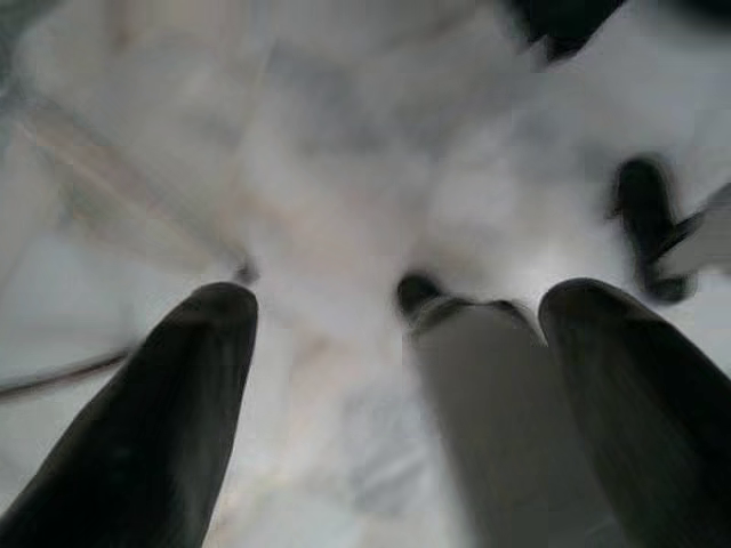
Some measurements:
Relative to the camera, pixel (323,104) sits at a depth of 61.6 centimetres.
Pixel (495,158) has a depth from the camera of 61.3 centimetres.
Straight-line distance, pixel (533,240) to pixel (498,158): 12.0 centimetres.
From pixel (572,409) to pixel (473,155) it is 56.3 centimetres.
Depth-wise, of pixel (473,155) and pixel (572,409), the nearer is pixel (572,409).
